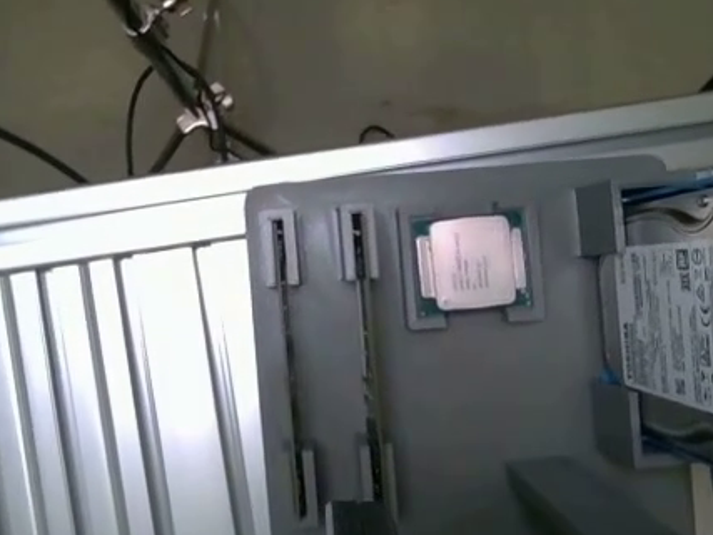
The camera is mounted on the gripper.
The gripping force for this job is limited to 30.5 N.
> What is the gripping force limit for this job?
The gripping force limit is 30.5 N.
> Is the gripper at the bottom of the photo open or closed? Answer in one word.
Open
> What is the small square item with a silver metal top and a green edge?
It is a computer processor.
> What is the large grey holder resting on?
It is resting on a silver metal surface with long grooves.
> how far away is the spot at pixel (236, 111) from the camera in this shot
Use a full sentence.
The range from the camera to the spot at pixel (236, 111) is 44.6 inches.
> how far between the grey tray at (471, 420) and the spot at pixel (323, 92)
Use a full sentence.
The straight-line distance between the grey tray at (471, 420) and the spot at pixel (323, 92) is 36.2 inches.
